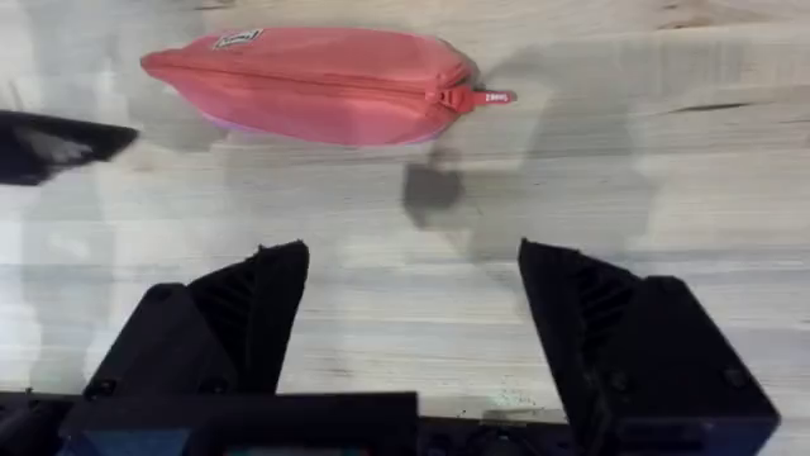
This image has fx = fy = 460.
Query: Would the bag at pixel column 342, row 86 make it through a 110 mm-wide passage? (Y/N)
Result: Y
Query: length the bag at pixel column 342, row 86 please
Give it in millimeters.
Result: It comes to about 261 mm.
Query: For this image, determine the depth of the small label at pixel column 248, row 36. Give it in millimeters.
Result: I'd estimate 342 mm.
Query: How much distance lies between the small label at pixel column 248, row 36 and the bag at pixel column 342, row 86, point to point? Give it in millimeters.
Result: About 94 mm, straight-line.
